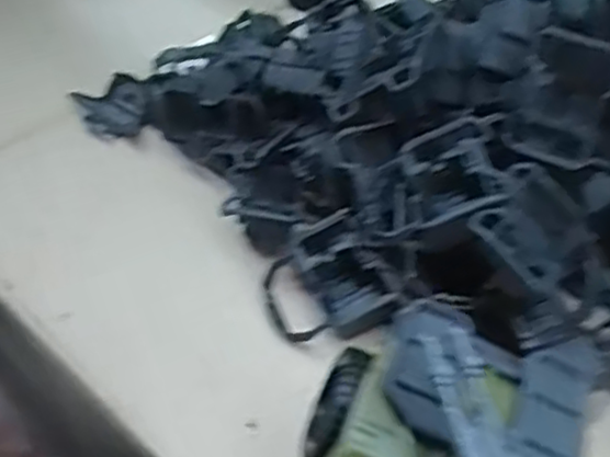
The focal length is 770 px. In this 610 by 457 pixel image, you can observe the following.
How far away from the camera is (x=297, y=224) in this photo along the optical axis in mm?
458

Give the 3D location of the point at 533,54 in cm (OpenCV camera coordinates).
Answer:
(12.9, -9.9, 42.6)

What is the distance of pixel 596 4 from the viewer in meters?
0.434

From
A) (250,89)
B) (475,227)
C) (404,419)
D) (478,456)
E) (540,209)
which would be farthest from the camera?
(250,89)

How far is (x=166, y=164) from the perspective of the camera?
0.545 m

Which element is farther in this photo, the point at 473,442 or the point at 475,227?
the point at 475,227

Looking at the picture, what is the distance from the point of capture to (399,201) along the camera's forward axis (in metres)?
0.424

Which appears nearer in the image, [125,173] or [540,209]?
[540,209]

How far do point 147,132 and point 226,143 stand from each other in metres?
0.082

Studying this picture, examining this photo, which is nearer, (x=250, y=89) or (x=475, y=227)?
(x=475, y=227)

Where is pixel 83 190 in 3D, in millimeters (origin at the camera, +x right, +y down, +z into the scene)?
(-156, -27, 544)

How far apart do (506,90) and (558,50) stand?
0.038 meters

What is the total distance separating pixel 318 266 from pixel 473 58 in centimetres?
14.9

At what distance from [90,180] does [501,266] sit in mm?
311

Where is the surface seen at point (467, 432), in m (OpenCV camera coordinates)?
(0.046, 0.057, 0.218)

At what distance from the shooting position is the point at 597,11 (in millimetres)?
435

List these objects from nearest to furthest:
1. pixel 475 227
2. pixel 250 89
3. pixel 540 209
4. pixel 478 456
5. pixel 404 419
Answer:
pixel 478 456 → pixel 404 419 → pixel 475 227 → pixel 540 209 → pixel 250 89

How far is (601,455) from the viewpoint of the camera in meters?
0.381

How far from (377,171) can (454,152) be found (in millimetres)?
45

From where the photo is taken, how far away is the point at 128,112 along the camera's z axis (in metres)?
0.571

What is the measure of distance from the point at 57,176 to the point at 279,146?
0.556 ft

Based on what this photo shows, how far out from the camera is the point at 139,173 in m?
0.545

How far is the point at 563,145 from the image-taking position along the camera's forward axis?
42.0cm
